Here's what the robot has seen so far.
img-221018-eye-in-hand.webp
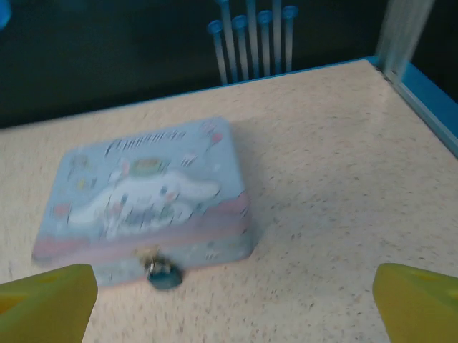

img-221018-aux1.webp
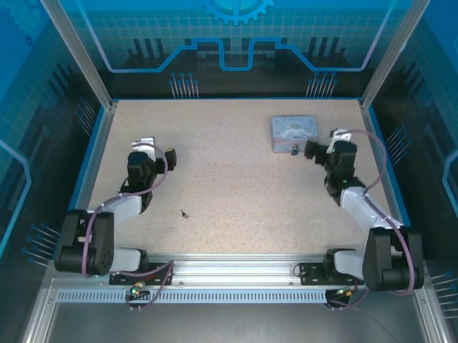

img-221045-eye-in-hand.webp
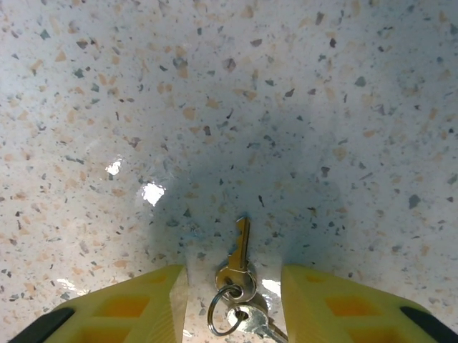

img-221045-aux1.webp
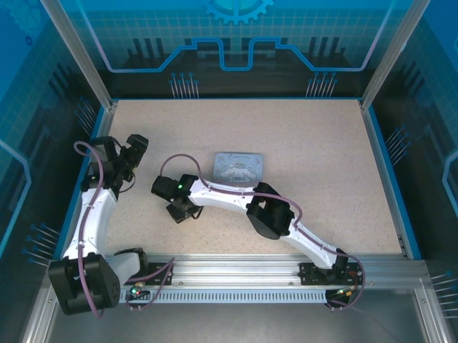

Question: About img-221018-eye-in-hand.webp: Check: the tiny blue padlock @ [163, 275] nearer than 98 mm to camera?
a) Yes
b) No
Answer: b

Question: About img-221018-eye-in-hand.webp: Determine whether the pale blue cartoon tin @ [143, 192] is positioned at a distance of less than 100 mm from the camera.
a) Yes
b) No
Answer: b

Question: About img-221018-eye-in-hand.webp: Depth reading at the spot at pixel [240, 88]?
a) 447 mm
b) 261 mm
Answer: a

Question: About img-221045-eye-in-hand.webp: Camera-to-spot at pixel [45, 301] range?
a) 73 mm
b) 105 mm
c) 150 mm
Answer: b

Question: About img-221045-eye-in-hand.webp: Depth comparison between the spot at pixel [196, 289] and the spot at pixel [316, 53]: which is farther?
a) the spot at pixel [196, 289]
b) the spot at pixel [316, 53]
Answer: a

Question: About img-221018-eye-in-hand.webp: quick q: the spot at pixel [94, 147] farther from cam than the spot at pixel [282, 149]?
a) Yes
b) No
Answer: b

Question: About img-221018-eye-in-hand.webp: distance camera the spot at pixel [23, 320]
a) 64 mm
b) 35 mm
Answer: a

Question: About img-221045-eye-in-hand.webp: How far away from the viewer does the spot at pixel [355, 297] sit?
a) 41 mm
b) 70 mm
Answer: b

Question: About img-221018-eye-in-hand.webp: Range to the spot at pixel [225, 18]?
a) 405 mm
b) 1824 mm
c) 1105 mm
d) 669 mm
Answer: a

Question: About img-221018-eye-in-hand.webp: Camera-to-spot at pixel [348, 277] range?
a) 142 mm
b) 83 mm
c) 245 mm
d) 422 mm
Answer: c

